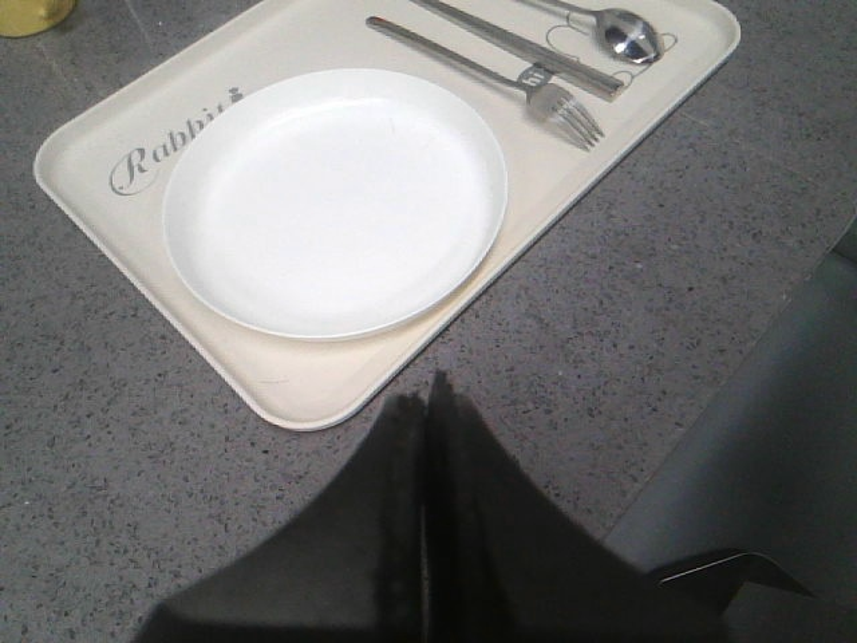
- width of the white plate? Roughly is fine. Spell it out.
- one hundred eighty-two millimetres
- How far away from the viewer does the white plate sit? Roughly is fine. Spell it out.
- three hundred sixty-eight millimetres
